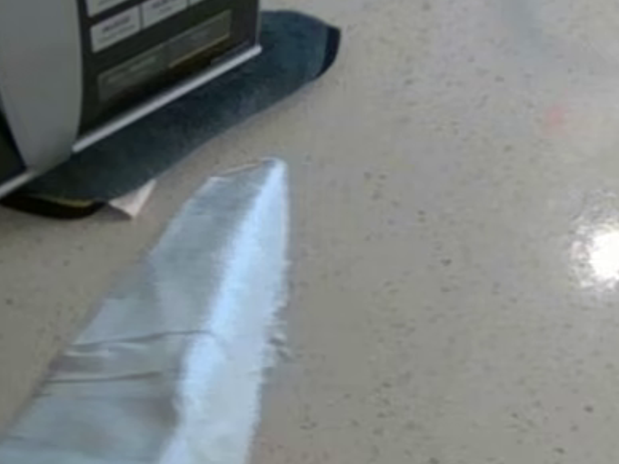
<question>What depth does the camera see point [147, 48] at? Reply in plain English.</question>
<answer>Around 0.433 m.</answer>
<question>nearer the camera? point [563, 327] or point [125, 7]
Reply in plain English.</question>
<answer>Point [125, 7] sits closer.</answer>
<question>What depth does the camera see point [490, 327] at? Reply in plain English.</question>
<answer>0.473 m, roughly.</answer>
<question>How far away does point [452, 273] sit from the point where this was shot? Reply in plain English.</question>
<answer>0.487 m from the camera.</answer>
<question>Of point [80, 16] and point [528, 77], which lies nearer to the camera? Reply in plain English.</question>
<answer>Looks like point [80, 16].</answer>
